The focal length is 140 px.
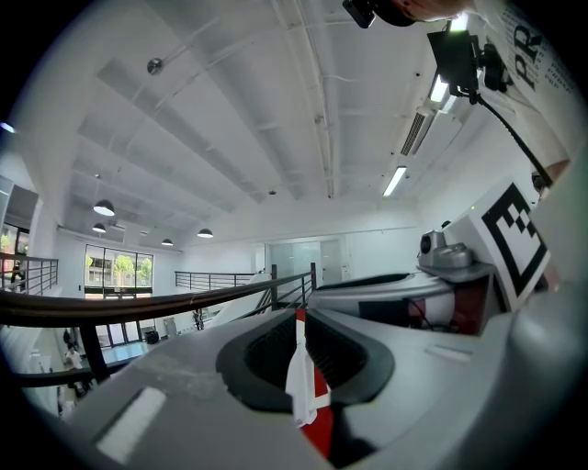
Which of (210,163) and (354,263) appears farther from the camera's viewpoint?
(354,263)

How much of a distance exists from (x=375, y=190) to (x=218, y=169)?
14.918ft

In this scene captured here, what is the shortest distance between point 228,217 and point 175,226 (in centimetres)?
291.7

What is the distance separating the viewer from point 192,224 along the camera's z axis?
18.710 ft

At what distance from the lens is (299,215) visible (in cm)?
460.6

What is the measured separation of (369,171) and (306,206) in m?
2.230

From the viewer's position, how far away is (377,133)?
2.026 m

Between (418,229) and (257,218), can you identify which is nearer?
(418,229)

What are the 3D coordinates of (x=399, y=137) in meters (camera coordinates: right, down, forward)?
(1.912, -1.941, 1.952)

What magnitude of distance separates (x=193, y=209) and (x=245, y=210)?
2204mm

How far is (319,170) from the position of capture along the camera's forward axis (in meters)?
3.368

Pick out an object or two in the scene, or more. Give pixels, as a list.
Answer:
- kettle (445,251)

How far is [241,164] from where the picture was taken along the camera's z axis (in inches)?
121.99

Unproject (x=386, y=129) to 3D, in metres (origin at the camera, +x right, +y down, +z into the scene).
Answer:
(1.596, -1.993, 1.900)

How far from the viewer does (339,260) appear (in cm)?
577.0

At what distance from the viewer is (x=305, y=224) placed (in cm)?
451.4

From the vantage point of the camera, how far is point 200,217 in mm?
5086

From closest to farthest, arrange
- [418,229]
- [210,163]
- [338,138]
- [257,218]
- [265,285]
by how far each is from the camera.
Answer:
[265,285], [338,138], [210,163], [418,229], [257,218]
